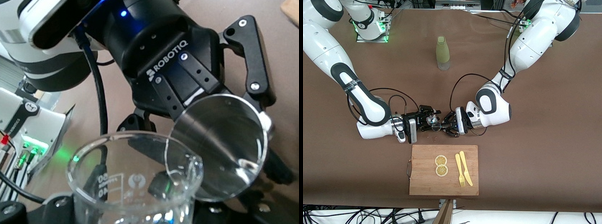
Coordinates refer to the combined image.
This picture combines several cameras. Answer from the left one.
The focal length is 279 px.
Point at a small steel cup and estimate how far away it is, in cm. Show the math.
Location: (215, 146)
Endpoints: (205, 96), (244, 189)
Apparent span = √((244 − 205)² + (189 − 96)²) = 101 px
True span ≈ 5.0 cm
Depth = focal length × true span / apparent span = 279 × 5.0 / 101 = 13.8 cm
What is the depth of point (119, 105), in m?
0.60
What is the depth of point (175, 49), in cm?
19.7
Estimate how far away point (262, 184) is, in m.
0.22
